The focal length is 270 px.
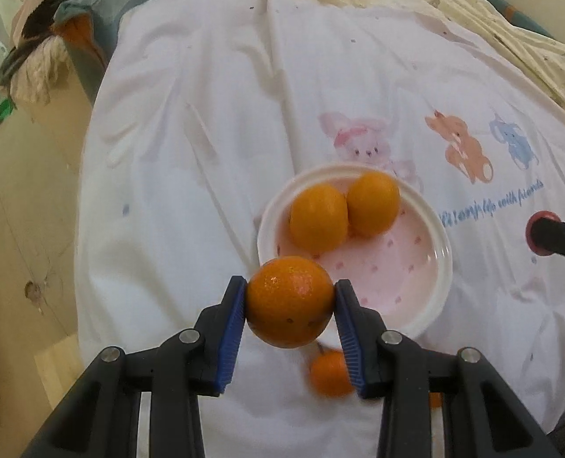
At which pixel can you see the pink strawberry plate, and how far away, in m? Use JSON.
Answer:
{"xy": [442, 283], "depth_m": 0.233}

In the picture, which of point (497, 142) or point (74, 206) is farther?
point (74, 206)

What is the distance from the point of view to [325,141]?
324 millimetres

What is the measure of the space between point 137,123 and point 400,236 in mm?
342

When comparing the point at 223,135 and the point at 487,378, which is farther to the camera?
the point at 223,135

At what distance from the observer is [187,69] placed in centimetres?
35.2

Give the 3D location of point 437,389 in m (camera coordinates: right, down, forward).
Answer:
(0.047, 0.050, 0.063)

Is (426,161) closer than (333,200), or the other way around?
(333,200)

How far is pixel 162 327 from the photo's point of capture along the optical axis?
0.202 m

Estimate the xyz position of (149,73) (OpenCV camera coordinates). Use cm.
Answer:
(-19.3, -22.0, 30.9)

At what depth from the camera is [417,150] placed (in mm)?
321

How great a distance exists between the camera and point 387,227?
0.832ft

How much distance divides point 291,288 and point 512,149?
0.488m

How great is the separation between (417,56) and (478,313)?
50.0 centimetres

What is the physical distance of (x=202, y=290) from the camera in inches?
8.76

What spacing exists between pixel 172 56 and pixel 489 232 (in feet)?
1.740

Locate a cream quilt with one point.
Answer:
(552, 49)

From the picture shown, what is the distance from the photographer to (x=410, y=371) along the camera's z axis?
2.41 inches

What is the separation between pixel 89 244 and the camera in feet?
0.768

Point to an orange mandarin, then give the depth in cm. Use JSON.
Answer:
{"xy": [289, 300], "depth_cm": 10.2}
